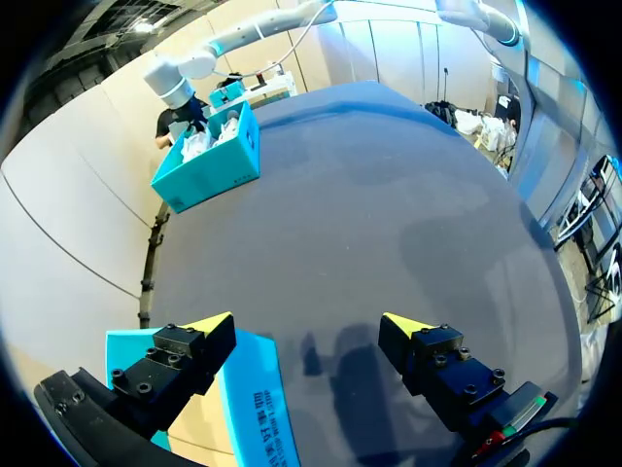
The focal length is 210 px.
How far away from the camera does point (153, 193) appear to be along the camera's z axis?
6.148 ft

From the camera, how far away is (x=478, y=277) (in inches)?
10.14

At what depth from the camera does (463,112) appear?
152.9 centimetres

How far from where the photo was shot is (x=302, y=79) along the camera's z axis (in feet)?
5.793

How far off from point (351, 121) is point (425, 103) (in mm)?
2174

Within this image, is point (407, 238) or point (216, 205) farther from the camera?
point (216, 205)

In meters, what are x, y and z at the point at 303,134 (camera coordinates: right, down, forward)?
(-0.017, -0.336, 0.608)

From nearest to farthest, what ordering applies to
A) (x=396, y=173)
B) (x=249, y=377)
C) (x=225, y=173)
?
1. (x=249, y=377)
2. (x=396, y=173)
3. (x=225, y=173)

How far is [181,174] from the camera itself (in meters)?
0.450

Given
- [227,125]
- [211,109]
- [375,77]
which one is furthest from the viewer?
[375,77]

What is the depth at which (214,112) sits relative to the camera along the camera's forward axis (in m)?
1.466

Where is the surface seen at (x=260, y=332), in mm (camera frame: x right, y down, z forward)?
(-79, 154, 307)

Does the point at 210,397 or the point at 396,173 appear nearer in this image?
the point at 210,397

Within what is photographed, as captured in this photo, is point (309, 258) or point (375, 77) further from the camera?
point (375, 77)

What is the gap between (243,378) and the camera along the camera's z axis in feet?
0.575

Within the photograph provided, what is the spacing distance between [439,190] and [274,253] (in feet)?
1.223

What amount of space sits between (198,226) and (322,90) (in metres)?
0.894

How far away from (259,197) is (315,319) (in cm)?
31.9

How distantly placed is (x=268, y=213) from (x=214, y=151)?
211 mm

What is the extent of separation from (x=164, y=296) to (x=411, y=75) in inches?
107.59

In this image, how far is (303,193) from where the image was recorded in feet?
1.493

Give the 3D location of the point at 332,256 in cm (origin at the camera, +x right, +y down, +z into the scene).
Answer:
(4.1, 3.1, 35.3)

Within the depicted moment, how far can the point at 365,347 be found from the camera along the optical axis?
10.19 inches
